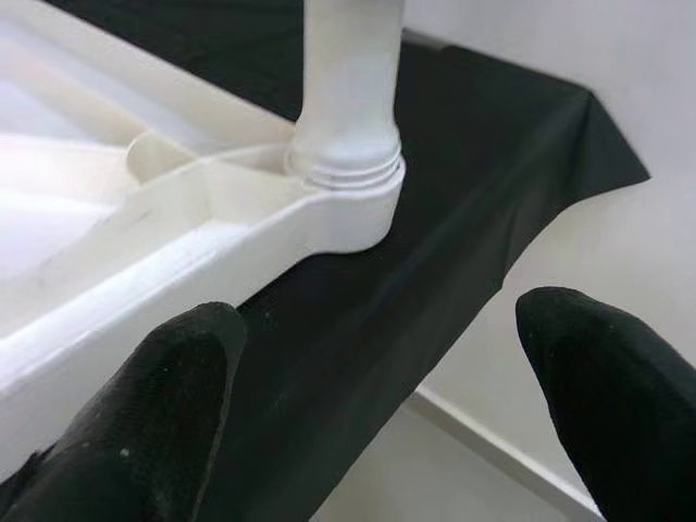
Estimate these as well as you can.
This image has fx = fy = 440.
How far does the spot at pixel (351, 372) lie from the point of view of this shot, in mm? Looks like 193mm.
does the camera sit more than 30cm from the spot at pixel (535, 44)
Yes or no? Yes
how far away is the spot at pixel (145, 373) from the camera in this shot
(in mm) Approximately 68mm.
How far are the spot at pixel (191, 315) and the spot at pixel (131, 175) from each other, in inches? 6.4in
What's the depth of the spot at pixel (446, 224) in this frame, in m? 0.258m, roughly.
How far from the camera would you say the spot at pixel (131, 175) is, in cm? About 22.0cm from the camera.
